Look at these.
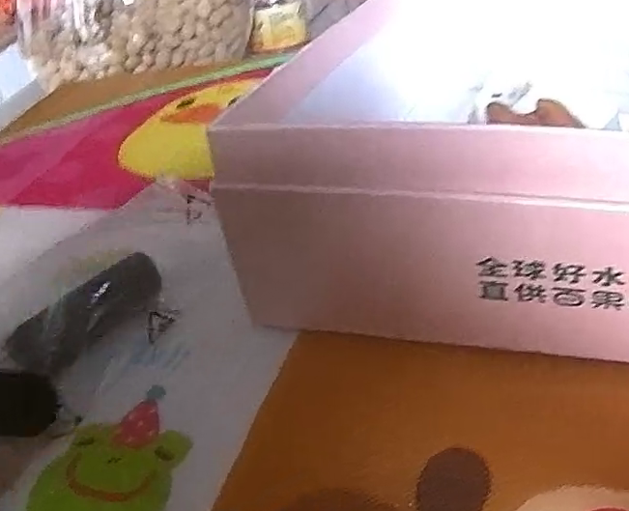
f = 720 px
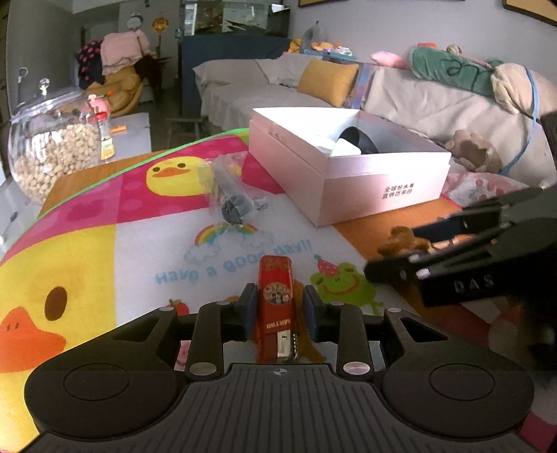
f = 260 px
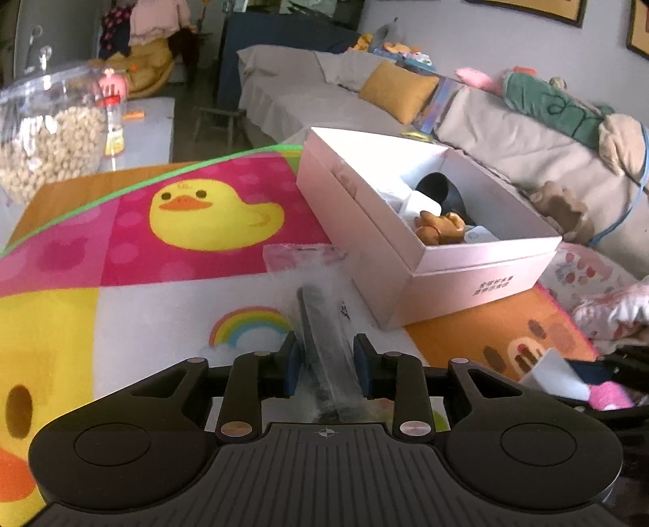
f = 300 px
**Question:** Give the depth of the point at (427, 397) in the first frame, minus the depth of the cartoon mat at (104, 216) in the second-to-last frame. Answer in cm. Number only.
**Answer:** -3.2

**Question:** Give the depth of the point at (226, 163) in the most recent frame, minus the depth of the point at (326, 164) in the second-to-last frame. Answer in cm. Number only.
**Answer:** 12.9

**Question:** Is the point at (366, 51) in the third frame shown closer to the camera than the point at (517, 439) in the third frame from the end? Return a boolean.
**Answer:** false

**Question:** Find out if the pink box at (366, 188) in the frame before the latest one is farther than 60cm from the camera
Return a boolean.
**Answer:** false

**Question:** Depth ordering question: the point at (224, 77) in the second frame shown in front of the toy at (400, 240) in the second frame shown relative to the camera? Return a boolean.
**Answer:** false

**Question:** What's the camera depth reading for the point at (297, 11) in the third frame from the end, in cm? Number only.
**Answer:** 88.9

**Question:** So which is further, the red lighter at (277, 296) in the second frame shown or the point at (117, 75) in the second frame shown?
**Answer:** point at (117, 75) in the second frame shown

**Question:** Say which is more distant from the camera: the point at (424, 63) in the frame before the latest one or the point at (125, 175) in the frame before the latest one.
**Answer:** point at (424, 63) in the frame before the latest one

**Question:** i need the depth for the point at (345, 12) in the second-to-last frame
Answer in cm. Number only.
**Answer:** 133.0

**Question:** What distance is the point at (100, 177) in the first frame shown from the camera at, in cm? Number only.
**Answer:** 35.7

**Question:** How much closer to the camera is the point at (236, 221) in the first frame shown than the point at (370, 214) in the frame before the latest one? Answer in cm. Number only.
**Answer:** 5.1

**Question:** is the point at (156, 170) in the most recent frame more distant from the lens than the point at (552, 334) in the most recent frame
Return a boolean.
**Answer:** true

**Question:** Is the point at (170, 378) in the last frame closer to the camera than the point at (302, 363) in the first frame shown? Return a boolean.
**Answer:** true

